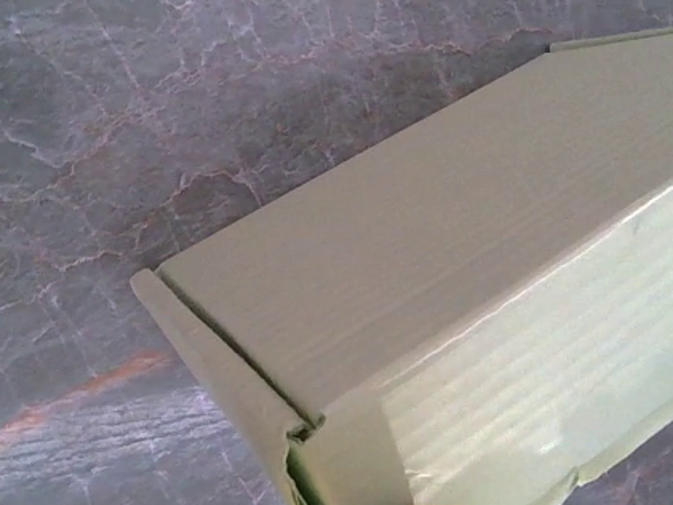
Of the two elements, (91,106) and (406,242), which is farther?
(91,106)

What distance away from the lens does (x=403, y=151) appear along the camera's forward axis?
0.166 metres

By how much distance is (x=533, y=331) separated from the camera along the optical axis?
0.091 metres

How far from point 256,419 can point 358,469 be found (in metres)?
0.015

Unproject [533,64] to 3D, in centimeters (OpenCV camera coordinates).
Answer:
(6.0, -5.7, 20.0)

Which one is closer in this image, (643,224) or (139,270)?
(643,224)

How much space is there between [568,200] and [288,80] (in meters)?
0.090

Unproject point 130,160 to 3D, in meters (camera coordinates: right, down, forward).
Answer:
(-0.051, -0.023, 0.156)

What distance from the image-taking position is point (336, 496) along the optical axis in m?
0.079

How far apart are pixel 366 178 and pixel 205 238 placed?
0.151 ft

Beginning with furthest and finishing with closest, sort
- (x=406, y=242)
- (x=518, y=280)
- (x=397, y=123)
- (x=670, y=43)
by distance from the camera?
(x=397, y=123) → (x=670, y=43) → (x=406, y=242) → (x=518, y=280)

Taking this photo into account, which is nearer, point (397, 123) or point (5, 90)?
point (5, 90)

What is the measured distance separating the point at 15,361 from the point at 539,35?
0.596 ft

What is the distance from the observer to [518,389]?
0.092 meters

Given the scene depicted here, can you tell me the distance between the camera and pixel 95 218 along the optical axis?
154 mm

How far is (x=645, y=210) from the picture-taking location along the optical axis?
98 mm

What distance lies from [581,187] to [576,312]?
25 mm

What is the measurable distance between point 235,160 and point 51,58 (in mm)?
50

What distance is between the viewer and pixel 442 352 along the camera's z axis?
0.274 ft

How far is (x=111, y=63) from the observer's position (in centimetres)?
14.9

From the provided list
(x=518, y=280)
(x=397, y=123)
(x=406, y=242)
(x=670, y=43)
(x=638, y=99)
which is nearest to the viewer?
(x=518, y=280)

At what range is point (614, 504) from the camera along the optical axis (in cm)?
28.7

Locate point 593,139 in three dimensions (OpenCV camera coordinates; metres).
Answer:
(0.050, -0.022, 0.125)
